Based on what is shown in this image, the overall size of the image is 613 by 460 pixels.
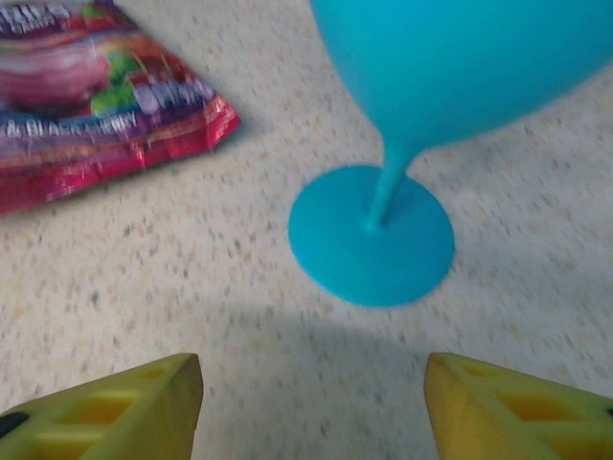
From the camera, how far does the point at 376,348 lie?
14.1 cm

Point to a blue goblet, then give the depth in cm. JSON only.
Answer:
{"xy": [371, 234], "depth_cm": 16.4}

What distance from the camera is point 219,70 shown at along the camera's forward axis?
8.75 inches

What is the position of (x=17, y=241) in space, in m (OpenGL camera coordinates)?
(-0.121, -0.003, -0.154)

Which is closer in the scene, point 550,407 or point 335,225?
point 550,407

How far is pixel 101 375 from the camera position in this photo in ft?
0.424

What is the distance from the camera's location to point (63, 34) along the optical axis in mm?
174

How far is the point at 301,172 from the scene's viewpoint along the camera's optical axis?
0.184 meters

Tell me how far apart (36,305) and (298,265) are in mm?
101

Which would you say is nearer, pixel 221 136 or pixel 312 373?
pixel 312 373

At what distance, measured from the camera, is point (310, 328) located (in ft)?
0.471

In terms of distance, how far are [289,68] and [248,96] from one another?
36mm

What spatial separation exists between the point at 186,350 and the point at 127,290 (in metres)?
0.035

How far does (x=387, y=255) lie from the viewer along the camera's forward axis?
0.159m

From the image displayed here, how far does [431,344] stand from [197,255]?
0.100 metres

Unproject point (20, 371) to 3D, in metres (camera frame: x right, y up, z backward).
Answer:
(-0.099, -0.047, -0.128)

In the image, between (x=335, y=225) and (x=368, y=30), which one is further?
(x=335, y=225)

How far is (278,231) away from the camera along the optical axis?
16.6 cm
